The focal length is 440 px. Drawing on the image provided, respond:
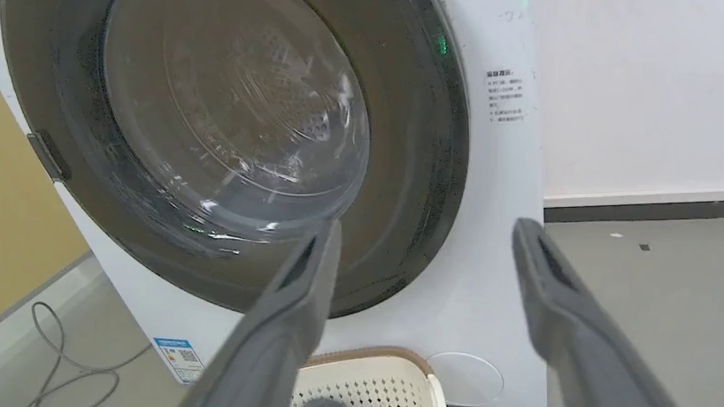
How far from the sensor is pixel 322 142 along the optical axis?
1.665 ft

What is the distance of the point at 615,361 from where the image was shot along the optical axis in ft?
0.218

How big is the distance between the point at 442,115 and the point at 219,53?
27.3cm

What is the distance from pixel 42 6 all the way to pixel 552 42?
750 millimetres

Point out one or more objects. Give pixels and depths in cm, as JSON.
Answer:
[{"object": "cream perforated basket", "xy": [392, 388], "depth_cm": 58.5}]

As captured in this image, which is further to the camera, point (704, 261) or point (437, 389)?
point (704, 261)

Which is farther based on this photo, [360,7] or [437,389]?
[437,389]

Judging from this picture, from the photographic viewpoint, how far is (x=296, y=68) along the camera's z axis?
469mm

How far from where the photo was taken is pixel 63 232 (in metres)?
1.177

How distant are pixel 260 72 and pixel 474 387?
0.481 meters

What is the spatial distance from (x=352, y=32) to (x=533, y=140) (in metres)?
0.183

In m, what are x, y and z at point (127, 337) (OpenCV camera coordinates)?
(-0.512, 0.294, 1.004)

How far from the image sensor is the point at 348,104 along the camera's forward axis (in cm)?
46.6

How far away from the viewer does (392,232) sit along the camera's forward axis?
442 mm

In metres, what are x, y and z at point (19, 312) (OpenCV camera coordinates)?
(-0.798, 0.256, 1.086)

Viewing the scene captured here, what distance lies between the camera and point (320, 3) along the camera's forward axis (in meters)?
0.366

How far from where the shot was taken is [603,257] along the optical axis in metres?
0.841

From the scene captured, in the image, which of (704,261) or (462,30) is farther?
(704,261)
